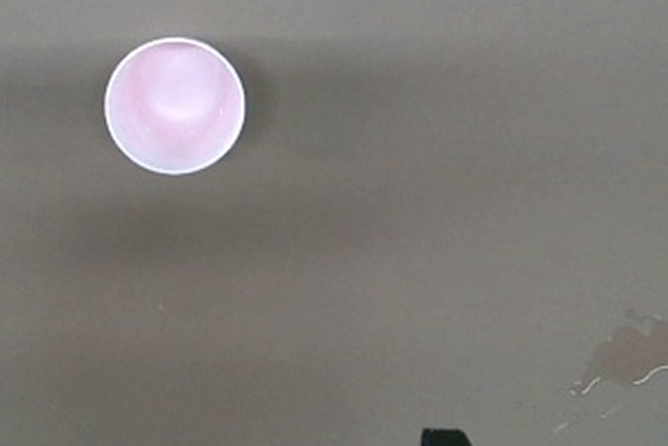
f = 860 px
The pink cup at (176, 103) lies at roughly 54.7 cm from the camera.
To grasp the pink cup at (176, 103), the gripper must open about 8.4 cm.
